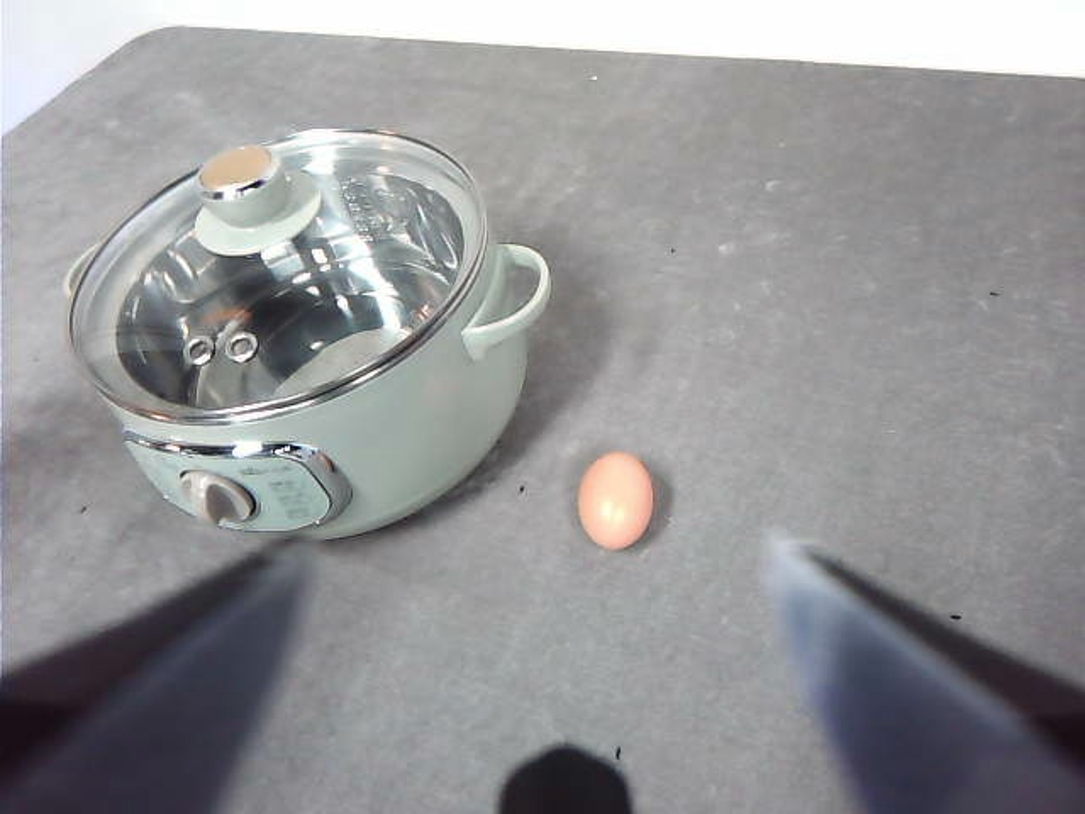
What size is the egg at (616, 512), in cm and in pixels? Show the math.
Actual span: about 5.6 cm
Edge pixels: (616, 451), (616, 550)
Span in the image = 550 - 451 = 99 px
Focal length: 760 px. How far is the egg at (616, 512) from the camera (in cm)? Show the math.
Depth = focal length * actual span / span in the image = 760 * 5.6 / 99 = 43.0 cm
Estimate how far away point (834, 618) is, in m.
0.110
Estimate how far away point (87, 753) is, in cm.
7.3
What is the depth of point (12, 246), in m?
0.715
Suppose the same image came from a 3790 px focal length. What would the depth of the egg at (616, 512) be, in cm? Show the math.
Depth = focal length * actual span / span in the image = 3790 * 5.6 / 99 = 214.4 cm
